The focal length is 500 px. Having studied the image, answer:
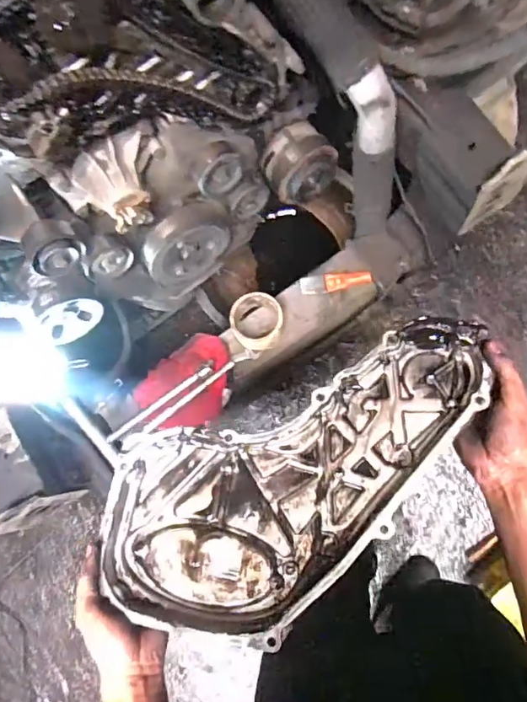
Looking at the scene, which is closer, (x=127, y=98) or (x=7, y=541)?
(x=127, y=98)

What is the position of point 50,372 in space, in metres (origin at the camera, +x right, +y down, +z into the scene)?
(-0.391, 0.041, 0.910)

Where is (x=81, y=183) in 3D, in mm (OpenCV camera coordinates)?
(-252, -230, 709)

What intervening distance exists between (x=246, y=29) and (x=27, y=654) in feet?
5.29

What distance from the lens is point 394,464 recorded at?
0.51 meters

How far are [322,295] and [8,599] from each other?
1.28m

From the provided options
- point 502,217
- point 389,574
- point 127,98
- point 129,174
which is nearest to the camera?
point 127,98

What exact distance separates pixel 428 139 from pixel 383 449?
1.853ft

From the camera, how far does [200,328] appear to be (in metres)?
1.49

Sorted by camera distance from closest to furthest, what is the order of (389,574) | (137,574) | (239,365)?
1. (137,574)
2. (239,365)
3. (389,574)

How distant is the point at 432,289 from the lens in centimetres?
143.7

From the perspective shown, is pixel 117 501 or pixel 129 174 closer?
pixel 117 501

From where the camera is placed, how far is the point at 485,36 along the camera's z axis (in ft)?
2.66

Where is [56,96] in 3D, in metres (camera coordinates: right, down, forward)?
(-0.215, -0.263, 0.540)

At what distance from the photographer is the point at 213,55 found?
60.0cm

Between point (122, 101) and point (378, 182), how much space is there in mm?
477

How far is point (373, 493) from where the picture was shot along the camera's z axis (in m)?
0.50

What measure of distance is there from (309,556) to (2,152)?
55.6 centimetres

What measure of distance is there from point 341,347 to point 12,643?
1.30 metres

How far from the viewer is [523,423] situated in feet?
1.50

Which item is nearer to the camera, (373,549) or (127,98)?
(127,98)

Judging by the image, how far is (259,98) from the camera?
71.0 centimetres

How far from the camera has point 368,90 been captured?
71.8 cm
